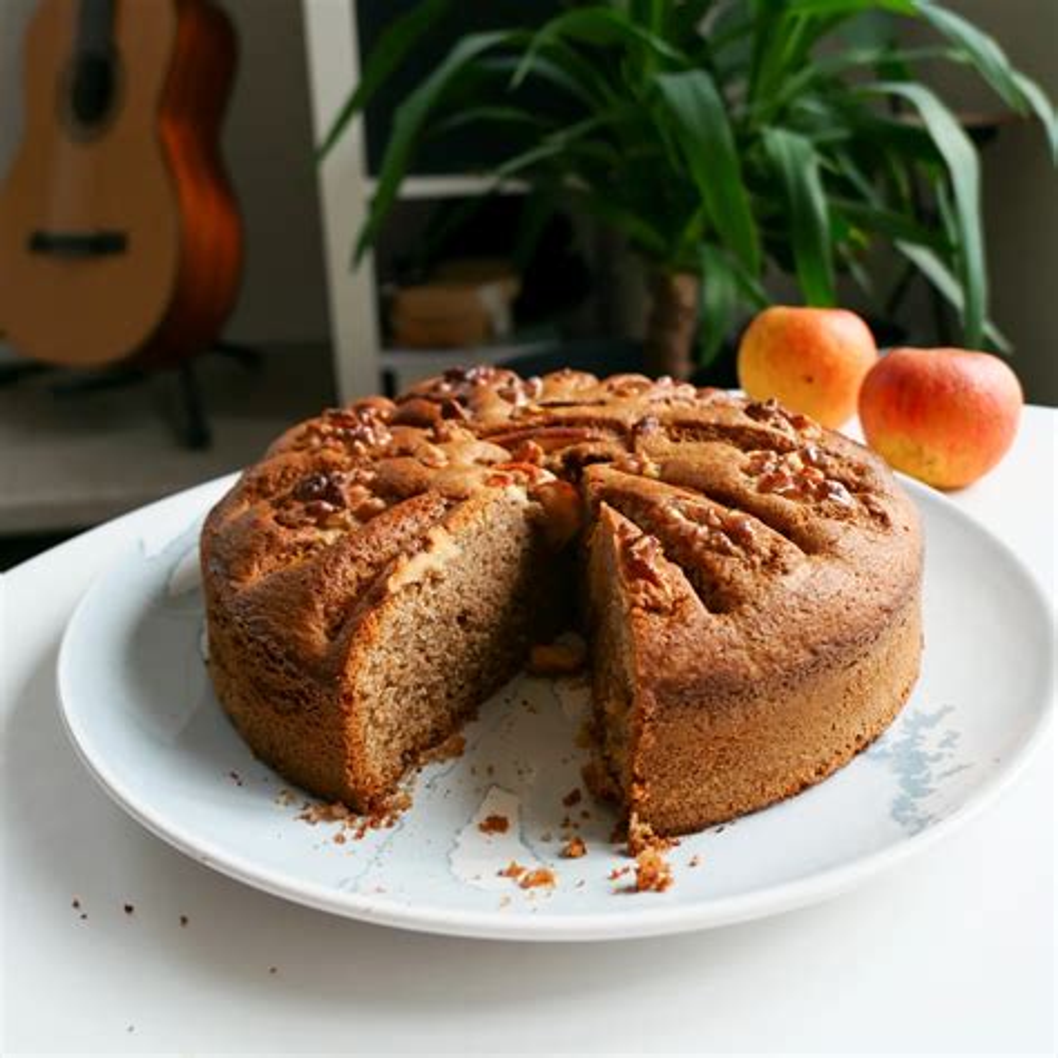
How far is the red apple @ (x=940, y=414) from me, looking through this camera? about 84.8 cm
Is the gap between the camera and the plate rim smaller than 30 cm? no
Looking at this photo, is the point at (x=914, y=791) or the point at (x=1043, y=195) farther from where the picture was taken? the point at (x=1043, y=195)
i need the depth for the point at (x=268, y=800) about 63.6 cm
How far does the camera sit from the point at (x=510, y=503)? about 72.0 cm
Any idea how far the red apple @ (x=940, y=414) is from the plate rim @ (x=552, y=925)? about 38.3 cm
